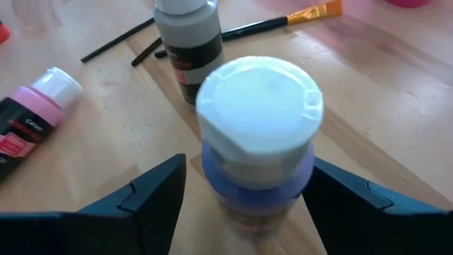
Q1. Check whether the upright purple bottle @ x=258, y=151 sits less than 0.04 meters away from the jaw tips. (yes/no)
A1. No

